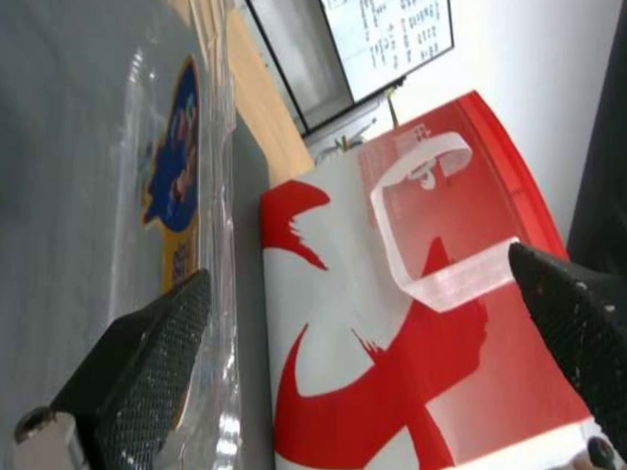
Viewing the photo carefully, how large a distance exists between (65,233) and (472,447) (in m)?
0.29

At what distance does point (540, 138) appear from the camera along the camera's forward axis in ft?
11.48

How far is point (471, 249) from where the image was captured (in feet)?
1.02

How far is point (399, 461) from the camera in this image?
0.29m

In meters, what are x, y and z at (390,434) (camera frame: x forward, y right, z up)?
(0.299, 0.064, -0.126)

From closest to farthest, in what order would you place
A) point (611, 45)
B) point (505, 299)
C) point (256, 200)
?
point (505, 299), point (256, 200), point (611, 45)

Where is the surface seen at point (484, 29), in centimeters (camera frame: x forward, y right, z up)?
(273.6, 132.3, 120.0)

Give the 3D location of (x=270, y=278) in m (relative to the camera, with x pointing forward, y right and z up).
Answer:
(0.421, -0.051, -0.038)

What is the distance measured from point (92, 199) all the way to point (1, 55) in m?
0.07

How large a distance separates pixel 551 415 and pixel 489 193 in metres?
0.14

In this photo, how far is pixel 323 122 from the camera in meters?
3.33

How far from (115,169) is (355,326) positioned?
221 mm

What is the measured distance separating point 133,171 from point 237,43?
0.38 m

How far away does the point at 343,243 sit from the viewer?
38.5 cm

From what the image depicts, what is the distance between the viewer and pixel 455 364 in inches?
11.50

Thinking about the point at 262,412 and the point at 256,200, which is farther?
the point at 256,200

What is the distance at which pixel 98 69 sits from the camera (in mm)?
252

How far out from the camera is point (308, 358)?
352 mm

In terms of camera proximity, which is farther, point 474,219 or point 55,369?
point 474,219

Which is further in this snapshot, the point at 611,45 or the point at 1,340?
the point at 611,45

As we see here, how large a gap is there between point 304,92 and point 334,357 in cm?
308.2

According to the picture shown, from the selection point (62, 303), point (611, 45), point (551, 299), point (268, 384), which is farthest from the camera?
point (611, 45)

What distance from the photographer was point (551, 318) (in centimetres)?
9.5
